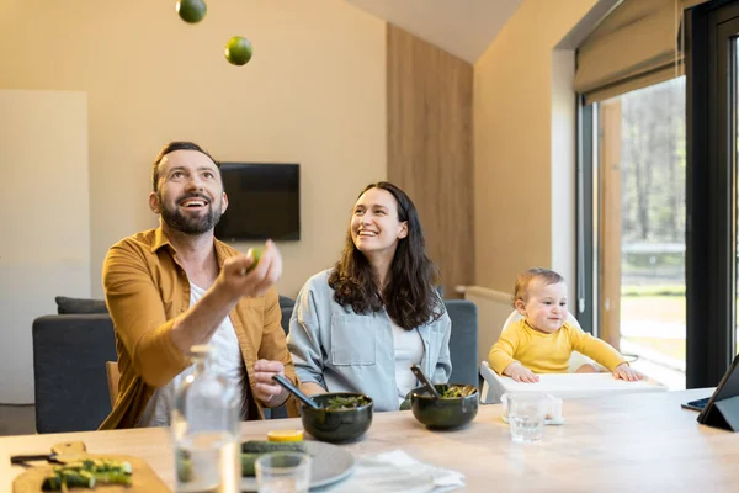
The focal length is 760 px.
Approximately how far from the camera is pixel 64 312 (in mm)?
3557

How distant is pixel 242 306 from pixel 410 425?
2.19 ft

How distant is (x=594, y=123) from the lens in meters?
4.92

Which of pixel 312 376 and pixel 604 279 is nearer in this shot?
pixel 312 376

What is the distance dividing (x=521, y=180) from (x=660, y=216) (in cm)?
135

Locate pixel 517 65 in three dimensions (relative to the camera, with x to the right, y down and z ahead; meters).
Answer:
(1.05, -1.28, 5.42)

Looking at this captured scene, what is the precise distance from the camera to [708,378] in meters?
3.63

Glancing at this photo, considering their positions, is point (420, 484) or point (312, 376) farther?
point (312, 376)

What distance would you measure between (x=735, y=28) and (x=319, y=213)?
144 inches

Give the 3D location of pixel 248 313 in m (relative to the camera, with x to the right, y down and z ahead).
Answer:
(-0.33, 0.18, 2.08)

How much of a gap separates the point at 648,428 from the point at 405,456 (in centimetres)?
56

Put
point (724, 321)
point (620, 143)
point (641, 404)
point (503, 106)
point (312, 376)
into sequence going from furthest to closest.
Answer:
point (503, 106) → point (620, 143) → point (724, 321) → point (312, 376) → point (641, 404)

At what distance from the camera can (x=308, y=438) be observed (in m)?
1.50

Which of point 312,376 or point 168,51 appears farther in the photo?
point 168,51

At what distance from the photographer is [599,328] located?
4.88 m

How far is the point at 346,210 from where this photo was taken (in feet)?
21.0

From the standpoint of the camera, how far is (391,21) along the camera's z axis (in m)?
6.34

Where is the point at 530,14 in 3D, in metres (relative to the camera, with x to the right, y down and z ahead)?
(1.09, -1.57, 5.16)

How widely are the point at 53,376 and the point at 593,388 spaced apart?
7.62 feet

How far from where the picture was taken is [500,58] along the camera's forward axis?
5781 mm

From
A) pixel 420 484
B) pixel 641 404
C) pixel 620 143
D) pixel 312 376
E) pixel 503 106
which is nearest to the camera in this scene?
pixel 420 484

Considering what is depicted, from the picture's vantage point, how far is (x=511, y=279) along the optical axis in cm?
562

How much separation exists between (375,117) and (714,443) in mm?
5180
